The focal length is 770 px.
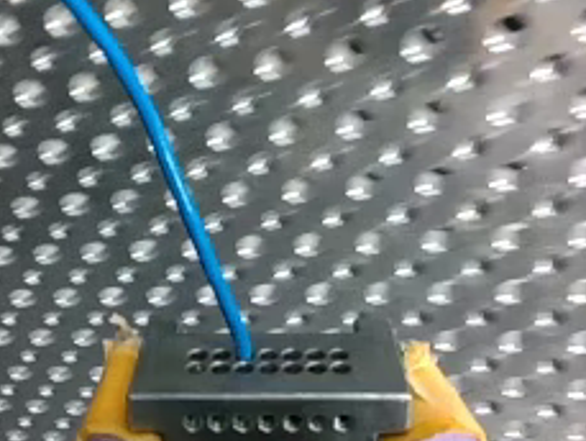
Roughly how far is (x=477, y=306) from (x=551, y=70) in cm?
7.9

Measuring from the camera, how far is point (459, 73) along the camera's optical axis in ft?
0.67

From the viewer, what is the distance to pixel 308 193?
0.23 meters

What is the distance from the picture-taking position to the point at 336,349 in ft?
0.39

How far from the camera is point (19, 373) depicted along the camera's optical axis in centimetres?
32.3

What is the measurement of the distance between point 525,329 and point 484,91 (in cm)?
8.2

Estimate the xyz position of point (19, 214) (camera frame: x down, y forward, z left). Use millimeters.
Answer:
(-2, 266, 96)

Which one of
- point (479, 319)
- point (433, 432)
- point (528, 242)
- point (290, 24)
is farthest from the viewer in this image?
point (479, 319)

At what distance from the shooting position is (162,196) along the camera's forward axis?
0.816 feet

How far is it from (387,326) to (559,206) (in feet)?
0.36

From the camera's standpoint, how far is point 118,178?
9.77 inches

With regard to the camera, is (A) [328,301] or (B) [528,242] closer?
(B) [528,242]

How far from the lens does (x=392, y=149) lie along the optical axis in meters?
0.22

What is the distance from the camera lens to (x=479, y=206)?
0.22 meters

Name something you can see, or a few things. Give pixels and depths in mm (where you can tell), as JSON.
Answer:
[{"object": "table", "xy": [538, 188], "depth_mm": 216}, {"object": "blue cable", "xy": [157, 134]}]

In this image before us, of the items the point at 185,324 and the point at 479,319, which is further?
the point at 185,324

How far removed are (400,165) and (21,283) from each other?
15.4 centimetres

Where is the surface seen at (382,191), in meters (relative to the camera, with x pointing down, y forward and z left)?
(-0.009, 0.228, -0.026)
